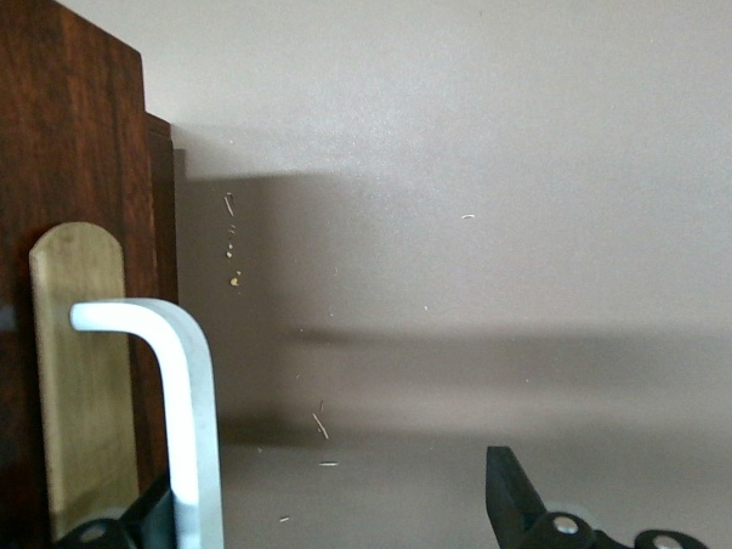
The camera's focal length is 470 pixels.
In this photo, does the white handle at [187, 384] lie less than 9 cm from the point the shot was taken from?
no

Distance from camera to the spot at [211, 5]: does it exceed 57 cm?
no

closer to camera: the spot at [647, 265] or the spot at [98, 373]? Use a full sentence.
Of the spot at [647, 265] and the spot at [98, 373], the shallower in depth is the spot at [98, 373].

